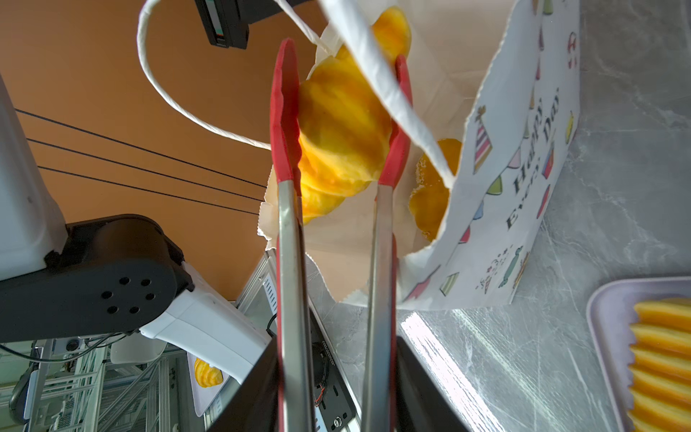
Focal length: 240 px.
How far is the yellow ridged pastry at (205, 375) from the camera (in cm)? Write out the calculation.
Real size ≈ 9.0 cm
Edge pixels: (194, 369), (220, 383)
Apparent size = √((220 − 194)² + (383 − 369)²) = 30 px
Depth = focal length × real size / apparent size = 240 × 9.0 / 30 = 72.0 cm
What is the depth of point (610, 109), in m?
0.256
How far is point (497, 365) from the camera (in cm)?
28.0
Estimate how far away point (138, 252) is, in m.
0.189
